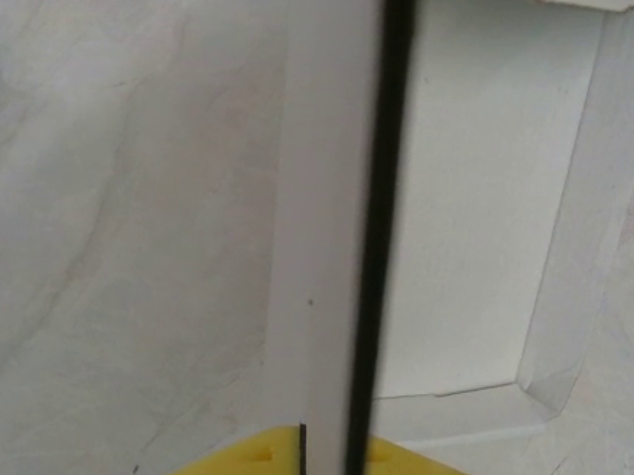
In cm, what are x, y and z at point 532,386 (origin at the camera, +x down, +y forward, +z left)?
(7.0, 26.7, -10.1)

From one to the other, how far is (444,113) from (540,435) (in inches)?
6.54

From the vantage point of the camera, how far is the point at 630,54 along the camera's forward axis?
20.7cm

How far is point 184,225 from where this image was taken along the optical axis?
346 mm

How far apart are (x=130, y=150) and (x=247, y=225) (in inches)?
3.99

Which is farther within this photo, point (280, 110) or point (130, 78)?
point (130, 78)

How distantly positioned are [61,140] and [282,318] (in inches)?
8.07

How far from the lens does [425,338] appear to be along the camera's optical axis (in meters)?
0.243

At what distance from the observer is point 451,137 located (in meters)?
0.211

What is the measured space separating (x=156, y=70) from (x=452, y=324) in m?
0.269

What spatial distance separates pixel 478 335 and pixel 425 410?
0.041 meters

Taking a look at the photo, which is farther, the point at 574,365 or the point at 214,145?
the point at 214,145

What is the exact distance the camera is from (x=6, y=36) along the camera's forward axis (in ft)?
1.402

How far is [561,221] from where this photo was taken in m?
0.237

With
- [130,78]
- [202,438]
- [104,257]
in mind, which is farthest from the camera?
[130,78]

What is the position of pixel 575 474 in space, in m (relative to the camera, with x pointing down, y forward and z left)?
(0.111, 0.264, -0.121)

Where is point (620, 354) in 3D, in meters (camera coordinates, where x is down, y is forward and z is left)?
(0.057, 0.276, -0.148)

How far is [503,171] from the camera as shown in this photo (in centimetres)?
22.2

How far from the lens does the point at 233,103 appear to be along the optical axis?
0.367 metres

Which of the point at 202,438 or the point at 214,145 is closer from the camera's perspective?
the point at 202,438

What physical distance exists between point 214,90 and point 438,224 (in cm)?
21.0

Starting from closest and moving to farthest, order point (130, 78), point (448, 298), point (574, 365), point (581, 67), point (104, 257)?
point (581, 67)
point (448, 298)
point (574, 365)
point (104, 257)
point (130, 78)

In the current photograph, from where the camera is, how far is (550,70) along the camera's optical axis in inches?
8.29
